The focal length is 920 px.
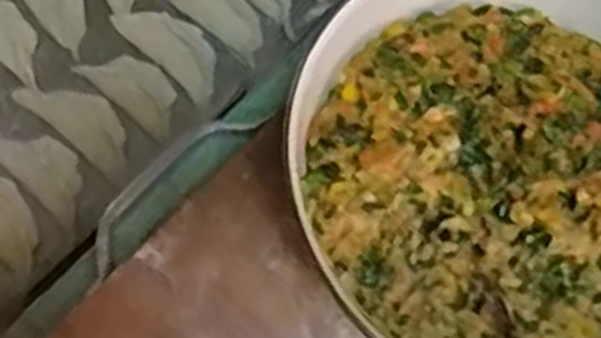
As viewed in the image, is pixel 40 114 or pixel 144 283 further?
pixel 40 114

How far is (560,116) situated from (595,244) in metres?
0.054

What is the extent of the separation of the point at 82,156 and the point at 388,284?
0.616ft

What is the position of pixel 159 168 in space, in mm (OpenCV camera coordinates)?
(-71, 0, 459)

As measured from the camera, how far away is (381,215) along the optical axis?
1.311 ft

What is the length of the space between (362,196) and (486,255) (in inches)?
2.32

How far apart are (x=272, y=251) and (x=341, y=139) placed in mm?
77

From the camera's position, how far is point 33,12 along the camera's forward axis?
51.2 cm

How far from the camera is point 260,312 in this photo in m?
0.418

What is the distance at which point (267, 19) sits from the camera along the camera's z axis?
526 millimetres

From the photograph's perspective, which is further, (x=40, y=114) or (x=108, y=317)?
(x=40, y=114)

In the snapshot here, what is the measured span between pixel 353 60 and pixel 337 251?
0.284 ft

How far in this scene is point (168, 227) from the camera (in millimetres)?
437

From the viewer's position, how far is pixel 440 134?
0.394m

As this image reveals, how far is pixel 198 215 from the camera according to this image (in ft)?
1.440

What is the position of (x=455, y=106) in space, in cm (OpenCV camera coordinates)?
(6.5, -2.7, 39.8)

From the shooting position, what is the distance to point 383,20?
0.416 metres

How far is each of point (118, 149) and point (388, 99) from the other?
17.1cm

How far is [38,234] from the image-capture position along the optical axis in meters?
0.482

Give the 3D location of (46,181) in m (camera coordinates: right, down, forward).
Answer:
(-0.129, 0.006, 0.463)
